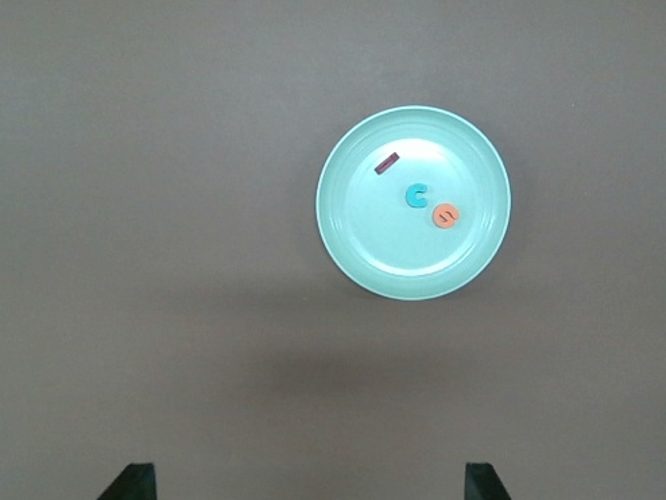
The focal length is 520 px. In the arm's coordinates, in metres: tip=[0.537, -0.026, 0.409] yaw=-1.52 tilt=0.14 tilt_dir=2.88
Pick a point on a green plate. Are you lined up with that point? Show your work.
Green plate: at (375, 256)
Going straight down, the gripper lands at: (351, 252)
Gap right in the image ~ 0.026 m
Gap up in the image ~ -0.006 m
Image right, in the arm's axes = (cos(yaw), sin(yaw)) = (cos(-1.52), sin(-1.52)) = (0.051, -0.999)
Image up, in the arm's axes = (-sin(yaw), cos(yaw)) = (0.999, 0.051)
Move = gap right * image right + gap up * image up = 0.026 * (0.051, -0.999) + (-0.006) * (0.999, 0.051) = (-0.005, -0.026) m
Goal = tip + move = (0.537, -0.026) + (-0.005, -0.026) = (0.532, -0.052) m
Length of the move = sqrt((-0.005)**2 + (-0.026)**2) = 0.026 m
Lined up (within 0.02 m)? 0.026 >= 0.02, so no
